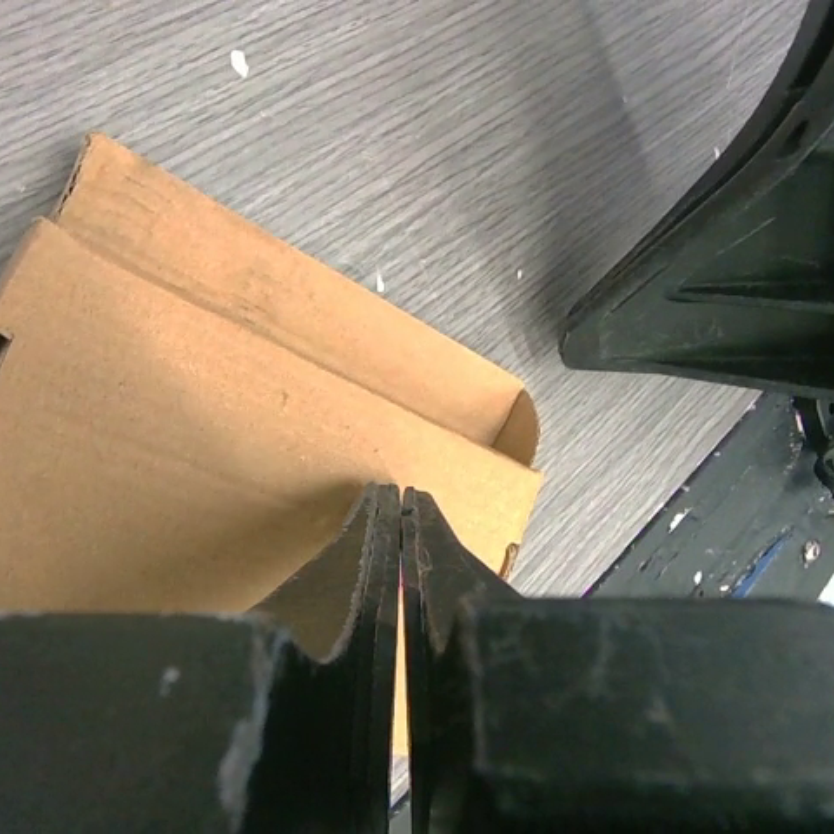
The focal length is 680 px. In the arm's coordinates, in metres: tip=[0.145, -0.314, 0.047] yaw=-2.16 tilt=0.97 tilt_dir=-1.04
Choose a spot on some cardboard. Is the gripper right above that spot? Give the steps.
Cardboard: at (171, 403)
Going straight down, the gripper lands at: (329, 487)
Gap right in the picture: about -0.047 m
Gap up in the picture: about 0.022 m
Picture right, in the arm's axes = (cos(yaw), sin(yaw)) = (cos(-2.16), sin(-2.16)) = (-0.556, -0.831)
Picture up, in the arm's axes = (-sin(yaw), cos(yaw)) = (0.831, -0.556)
Move = gap right * picture right + gap up * picture up = -0.047 * (-0.556, -0.831) + 0.022 * (0.831, -0.556) = (0.044, 0.027) m
Goal = tip + move = (0.145, -0.314) + (0.044, 0.027) = (0.189, -0.287) m
Distance to move = sqrt(0.044^2 + 0.027^2) = 0.052 m
Lined up (within 0.02 m)? 0.052 >= 0.02, so no
